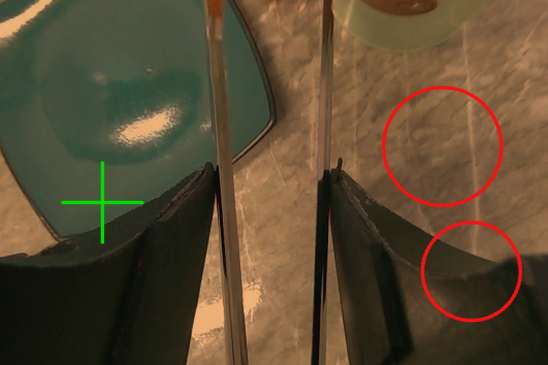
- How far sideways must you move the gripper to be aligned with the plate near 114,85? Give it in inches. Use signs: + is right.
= -4.5
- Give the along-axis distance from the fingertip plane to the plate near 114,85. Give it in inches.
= 4.5
